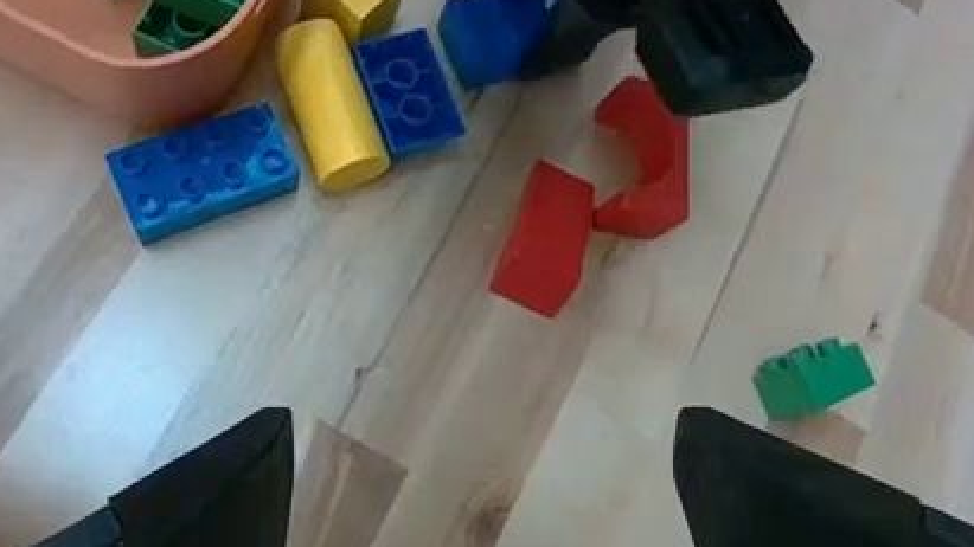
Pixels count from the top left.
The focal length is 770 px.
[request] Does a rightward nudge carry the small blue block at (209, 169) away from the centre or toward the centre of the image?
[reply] Toward the centre
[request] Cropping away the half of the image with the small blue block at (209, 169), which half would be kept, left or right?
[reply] Right
